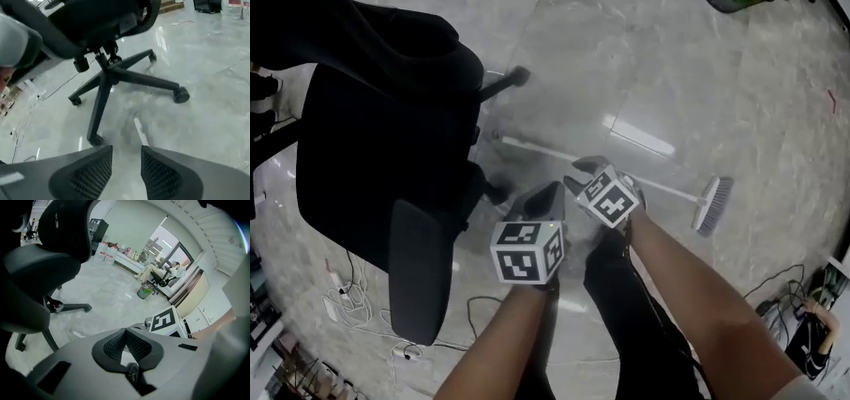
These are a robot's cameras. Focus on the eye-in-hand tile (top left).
| the floor near (212, 128) depth value | 0.307 m |
| camera-nearest of the spot at pixel (163, 122) and the spot at pixel (175, 30) | the spot at pixel (163, 122) |
| the spot at pixel (50, 96) depth value | 1.102 m |
| the spot at pixel (178, 60) camera range | 0.610 m |
| closer: the spot at pixel (211, 33) or the spot at pixel (220, 73) | the spot at pixel (220, 73) |
| straight-line distance the spot at pixel (50, 96) to the floor near (212, 128) | 1.452 m |
| the spot at pixel (211, 33)–the spot at pixel (175, 30) distance | 0.385 m |
| Euclidean distance the spot at pixel (220, 73) to the spot at pixel (178, 60) | 0.270 m |
